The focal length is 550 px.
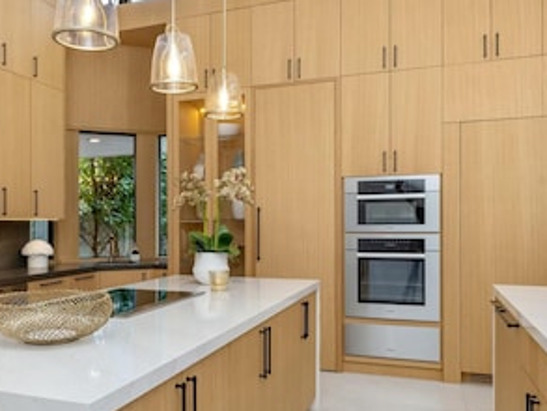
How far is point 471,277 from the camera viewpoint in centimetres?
434

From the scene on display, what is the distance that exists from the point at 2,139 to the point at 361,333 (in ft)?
10.5

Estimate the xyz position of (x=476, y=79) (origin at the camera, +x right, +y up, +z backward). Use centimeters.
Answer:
(146, 91, -437)

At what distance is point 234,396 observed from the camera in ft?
6.26

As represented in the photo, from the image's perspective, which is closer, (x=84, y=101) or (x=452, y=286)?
(x=452, y=286)

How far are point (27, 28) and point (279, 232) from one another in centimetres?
267

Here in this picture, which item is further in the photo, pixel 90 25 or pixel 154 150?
pixel 154 150

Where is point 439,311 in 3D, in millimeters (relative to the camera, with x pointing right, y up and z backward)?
(1228, -811, -4366)

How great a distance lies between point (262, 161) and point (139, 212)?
5.11 feet

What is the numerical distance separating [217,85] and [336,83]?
1.63 m

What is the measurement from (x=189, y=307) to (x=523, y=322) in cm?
127

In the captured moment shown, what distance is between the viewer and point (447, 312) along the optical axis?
4.35 m

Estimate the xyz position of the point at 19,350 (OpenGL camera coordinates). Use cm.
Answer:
(-70, -40, -142)

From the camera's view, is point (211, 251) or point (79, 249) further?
point (79, 249)

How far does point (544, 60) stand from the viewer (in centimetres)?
426

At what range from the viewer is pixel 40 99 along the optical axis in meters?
4.48

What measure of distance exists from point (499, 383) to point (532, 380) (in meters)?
1.02

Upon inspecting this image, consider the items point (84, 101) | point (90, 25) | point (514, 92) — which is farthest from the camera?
point (84, 101)

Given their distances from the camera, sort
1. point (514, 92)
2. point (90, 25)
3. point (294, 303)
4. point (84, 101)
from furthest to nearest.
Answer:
point (84, 101) > point (514, 92) > point (294, 303) > point (90, 25)

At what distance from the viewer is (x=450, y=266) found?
14.3 ft

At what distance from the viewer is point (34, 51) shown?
4.43m

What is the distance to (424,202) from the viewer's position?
14.5ft

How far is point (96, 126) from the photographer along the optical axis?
5253 mm
